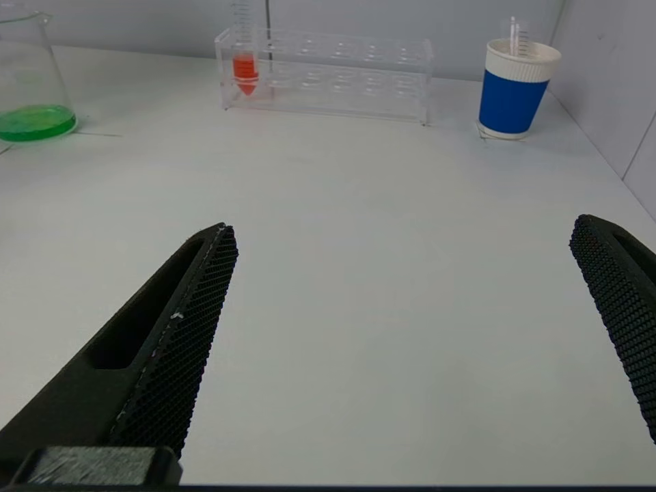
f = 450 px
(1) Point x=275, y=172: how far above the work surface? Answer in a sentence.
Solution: Its height is 0.000 m.
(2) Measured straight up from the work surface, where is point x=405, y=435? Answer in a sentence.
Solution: It's 0.000 m up.
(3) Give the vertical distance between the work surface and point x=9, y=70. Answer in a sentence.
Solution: It's 0.065 m up.
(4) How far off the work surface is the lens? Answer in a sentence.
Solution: The camera is at 0.213 m.
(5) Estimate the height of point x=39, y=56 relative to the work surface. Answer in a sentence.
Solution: Its height is 0.071 m.
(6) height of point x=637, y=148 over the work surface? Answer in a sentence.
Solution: It's 0.034 m up.
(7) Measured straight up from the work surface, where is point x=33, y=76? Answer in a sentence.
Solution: It's 0.057 m up.
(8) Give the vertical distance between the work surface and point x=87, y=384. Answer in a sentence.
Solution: It's 0.146 m up.
